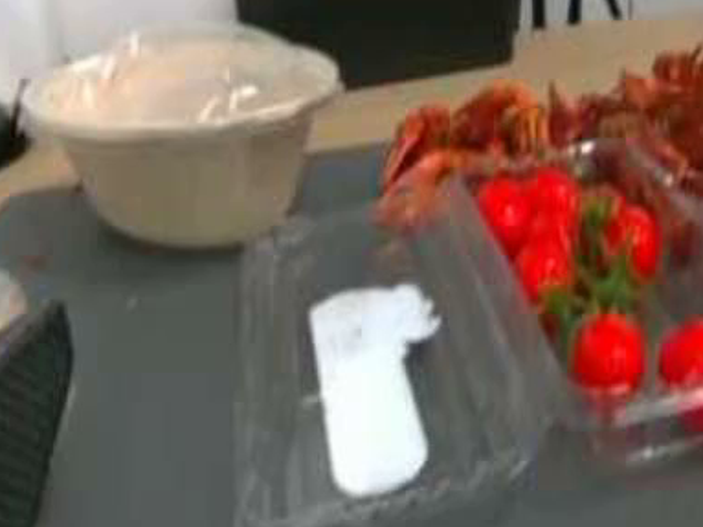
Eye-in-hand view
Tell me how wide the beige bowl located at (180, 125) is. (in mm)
roughly 127 mm
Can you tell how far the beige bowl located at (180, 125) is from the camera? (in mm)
roughly 443 mm
